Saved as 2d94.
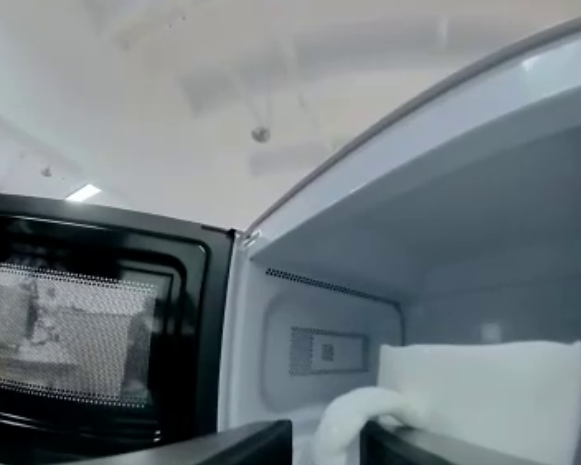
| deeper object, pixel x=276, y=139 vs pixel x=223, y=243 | pixel x=276, y=139 |
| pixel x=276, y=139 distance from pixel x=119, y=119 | 1.94 m |
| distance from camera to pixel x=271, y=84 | 2.80 m |
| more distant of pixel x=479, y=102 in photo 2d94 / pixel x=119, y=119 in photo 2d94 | pixel x=119, y=119 in photo 2d94 |
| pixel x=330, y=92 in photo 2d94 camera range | 2.84 m |
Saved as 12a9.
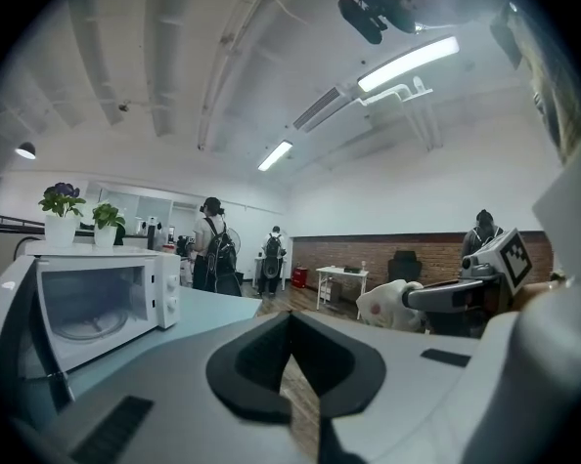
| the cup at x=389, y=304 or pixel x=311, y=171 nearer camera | the cup at x=389, y=304 |
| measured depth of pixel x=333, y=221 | 3.28 m |
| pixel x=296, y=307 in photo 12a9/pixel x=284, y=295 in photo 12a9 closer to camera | pixel x=296, y=307 in photo 12a9 |
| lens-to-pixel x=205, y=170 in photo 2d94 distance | 3.44 m |
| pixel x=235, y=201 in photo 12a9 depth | 3.84 m |
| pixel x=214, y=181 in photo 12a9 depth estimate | 3.50 m |
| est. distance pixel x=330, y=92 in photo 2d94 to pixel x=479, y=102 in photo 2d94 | 3.21 m |
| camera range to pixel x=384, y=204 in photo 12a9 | 2.41 m |
